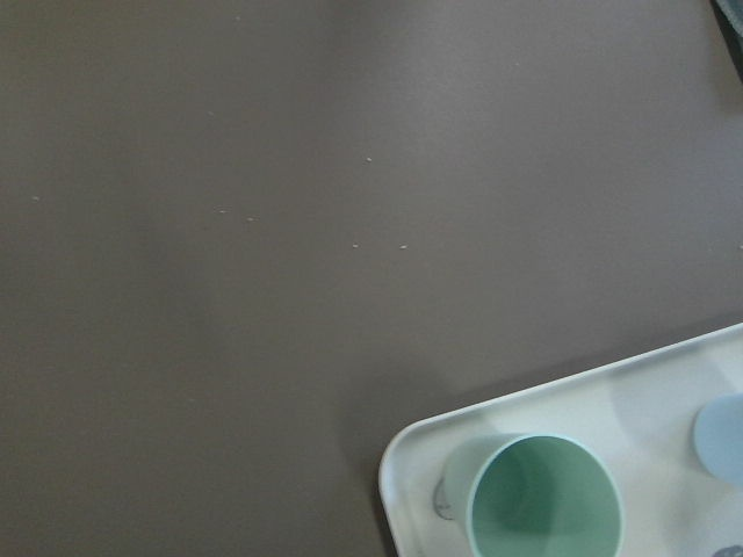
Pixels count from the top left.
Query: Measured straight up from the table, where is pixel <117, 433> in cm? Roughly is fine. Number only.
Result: 0
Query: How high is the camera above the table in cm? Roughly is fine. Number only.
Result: 33
